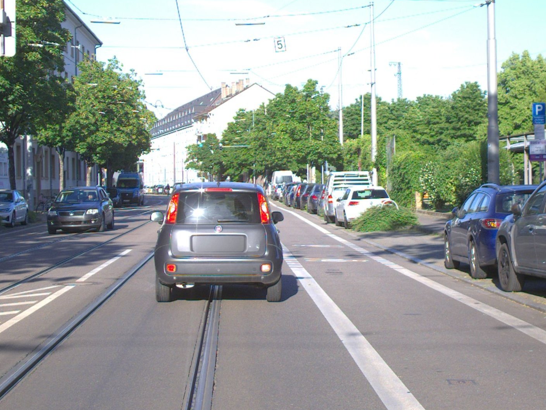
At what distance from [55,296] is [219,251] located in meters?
2.97

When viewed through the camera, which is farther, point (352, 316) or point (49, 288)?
point (49, 288)

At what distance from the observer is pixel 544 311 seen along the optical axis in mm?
16092

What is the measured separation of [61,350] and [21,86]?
124 ft

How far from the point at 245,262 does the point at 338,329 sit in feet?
7.49

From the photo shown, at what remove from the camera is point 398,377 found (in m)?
10.5

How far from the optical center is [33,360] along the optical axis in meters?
11.5

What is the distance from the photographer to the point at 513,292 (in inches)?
722

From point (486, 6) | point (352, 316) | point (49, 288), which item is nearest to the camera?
point (352, 316)

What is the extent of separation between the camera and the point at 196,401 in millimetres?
9311

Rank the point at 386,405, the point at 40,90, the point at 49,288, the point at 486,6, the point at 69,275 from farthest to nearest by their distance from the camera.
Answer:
1. the point at 40,90
2. the point at 486,6
3. the point at 69,275
4. the point at 49,288
5. the point at 386,405

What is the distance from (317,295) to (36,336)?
18.3 ft

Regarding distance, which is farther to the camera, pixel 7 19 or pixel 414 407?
pixel 7 19

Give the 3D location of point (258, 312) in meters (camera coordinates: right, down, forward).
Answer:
(-0.17, 1.25, 15.51)

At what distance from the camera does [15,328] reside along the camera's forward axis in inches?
544

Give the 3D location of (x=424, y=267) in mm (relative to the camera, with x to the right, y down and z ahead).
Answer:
(2837, 1154, 24914)

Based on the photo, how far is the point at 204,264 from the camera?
15.9m

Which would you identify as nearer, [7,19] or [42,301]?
[42,301]

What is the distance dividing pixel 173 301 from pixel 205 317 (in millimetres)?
1225

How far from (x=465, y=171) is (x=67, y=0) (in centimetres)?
1635

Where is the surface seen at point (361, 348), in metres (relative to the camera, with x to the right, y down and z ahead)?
(0.82, 1.32, 12.33)

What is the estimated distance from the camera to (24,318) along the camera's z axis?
1486 cm

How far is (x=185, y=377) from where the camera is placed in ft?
34.3
